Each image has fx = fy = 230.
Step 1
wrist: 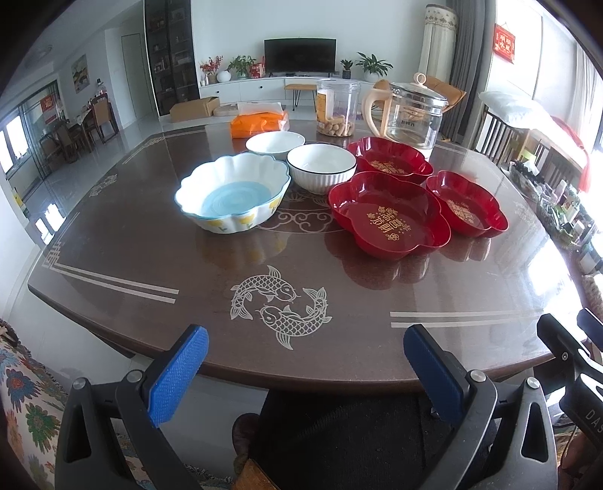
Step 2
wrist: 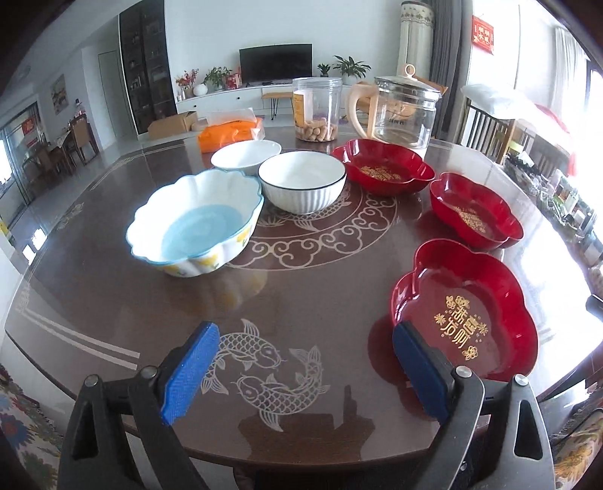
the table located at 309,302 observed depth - 22.3 centimeters.
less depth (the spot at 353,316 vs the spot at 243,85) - The spot at 353,316.
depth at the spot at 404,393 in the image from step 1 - 20.0 centimeters.
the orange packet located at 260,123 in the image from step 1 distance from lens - 51.7 centimeters.
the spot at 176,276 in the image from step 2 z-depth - 22.6 centimeters.
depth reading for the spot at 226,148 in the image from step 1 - 51.1 centimeters.
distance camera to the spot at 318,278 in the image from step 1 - 27.4 centimeters.
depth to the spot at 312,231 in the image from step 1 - 32.4 centimeters.
